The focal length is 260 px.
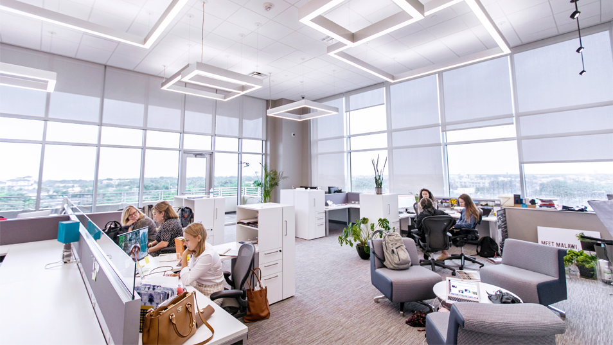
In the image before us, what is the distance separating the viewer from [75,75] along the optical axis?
5.67 metres

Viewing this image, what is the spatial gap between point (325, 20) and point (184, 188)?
19.0 feet

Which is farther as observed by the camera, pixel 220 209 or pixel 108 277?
pixel 220 209

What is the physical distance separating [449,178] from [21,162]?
9241mm

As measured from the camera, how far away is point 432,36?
16.4ft

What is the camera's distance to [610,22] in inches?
178

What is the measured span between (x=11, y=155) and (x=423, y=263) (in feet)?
26.0

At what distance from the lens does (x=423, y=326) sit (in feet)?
8.27

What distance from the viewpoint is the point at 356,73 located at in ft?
22.1

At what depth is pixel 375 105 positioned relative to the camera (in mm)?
7648

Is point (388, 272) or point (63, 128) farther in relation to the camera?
point (63, 128)

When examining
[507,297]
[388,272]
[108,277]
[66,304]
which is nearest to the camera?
[108,277]

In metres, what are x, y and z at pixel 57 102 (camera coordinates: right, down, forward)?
(-5.24, -1.47, 5.47)

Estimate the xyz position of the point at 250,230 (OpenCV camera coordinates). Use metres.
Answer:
(-0.74, 0.77, 3.44)

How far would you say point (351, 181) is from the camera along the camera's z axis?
26.9ft

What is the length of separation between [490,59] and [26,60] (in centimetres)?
963

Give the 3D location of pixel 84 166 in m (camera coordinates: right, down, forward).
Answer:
(-4.94, -0.14, 5.79)

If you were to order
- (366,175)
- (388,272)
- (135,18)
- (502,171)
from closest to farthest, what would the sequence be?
1. (388,272)
2. (135,18)
3. (502,171)
4. (366,175)

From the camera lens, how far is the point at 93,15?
4.19 m

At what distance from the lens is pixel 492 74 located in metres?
5.70

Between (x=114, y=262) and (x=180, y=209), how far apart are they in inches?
141

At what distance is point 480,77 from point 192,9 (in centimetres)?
599

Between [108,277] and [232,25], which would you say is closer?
[108,277]
